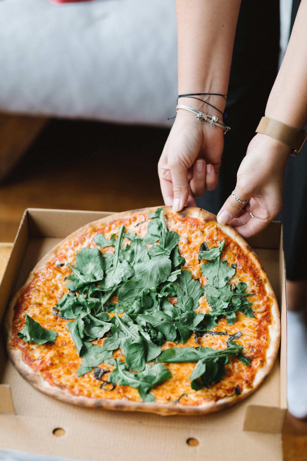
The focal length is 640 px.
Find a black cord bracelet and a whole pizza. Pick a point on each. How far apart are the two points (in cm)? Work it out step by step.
Black cord bracelet: at (201, 94), depth ≈ 78.6 cm
Whole pizza: at (147, 315), depth ≈ 70.1 cm
Offset across the image ≈ 27.0 cm
Depth offset = 78.6 − 70.1 = 8.5 cm
Straight-line distance = √(offset across the image² + depth offset²) = √(27.0² + 8.5²) = 28.3 cm
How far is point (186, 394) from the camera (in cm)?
63.8
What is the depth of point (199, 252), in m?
0.76
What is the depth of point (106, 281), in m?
0.75
